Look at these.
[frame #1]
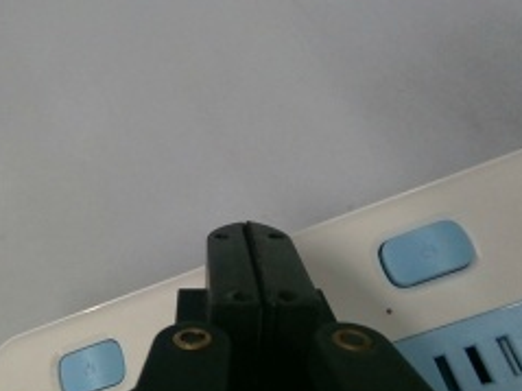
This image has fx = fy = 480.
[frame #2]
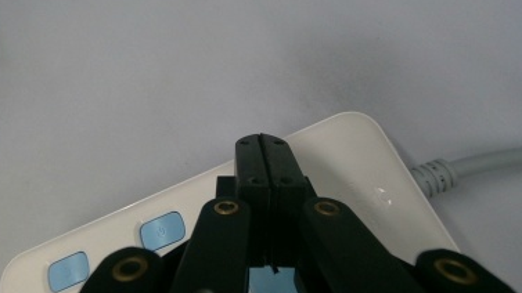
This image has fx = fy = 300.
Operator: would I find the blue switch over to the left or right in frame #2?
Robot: Left.
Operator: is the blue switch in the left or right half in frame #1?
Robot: Right.
